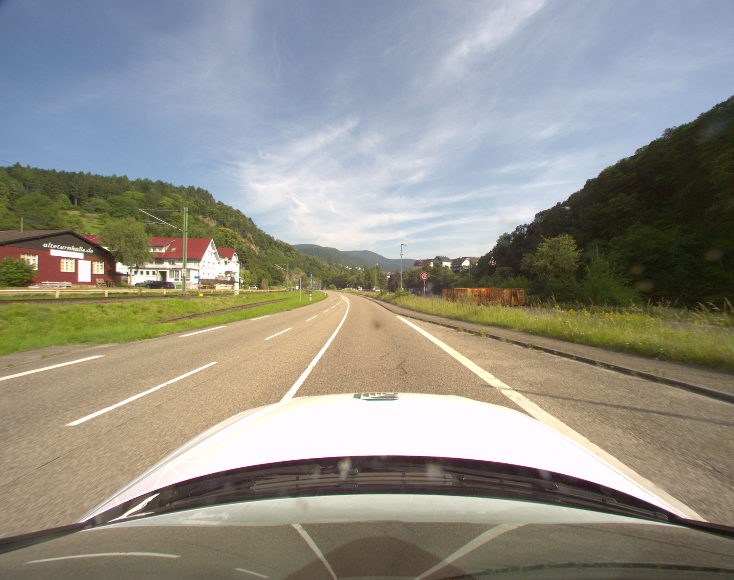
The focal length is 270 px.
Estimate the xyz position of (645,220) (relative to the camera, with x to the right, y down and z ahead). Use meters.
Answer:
(78.86, -19.22, 79.19)

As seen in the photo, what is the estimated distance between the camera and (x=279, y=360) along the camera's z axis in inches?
249

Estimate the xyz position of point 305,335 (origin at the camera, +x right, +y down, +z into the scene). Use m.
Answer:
(-2.50, 1.75, 10.30)

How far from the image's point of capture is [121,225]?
1679 inches

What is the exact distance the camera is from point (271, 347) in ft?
26.7

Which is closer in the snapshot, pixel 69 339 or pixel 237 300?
pixel 69 339

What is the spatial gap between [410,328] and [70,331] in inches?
534

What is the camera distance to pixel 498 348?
23.7 ft

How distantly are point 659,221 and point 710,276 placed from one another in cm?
2745

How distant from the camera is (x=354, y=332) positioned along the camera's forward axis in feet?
35.4

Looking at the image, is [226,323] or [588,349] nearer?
[588,349]

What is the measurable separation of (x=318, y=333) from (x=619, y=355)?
9002mm

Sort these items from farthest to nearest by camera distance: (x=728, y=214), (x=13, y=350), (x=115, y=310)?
(x=728, y=214) > (x=115, y=310) > (x=13, y=350)

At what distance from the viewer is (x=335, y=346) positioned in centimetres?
819

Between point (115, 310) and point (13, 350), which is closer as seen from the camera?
point (13, 350)

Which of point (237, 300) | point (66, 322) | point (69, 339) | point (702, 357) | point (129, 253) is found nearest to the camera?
point (702, 357)

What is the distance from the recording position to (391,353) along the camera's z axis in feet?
22.8

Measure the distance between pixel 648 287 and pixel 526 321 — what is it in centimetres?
8043

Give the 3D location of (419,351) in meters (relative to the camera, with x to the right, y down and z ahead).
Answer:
(1.21, 1.60, 7.09)

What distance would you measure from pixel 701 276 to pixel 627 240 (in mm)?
16703

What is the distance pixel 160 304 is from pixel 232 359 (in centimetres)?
1688

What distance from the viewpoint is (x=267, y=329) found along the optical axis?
12319 mm

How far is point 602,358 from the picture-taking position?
5.66 meters
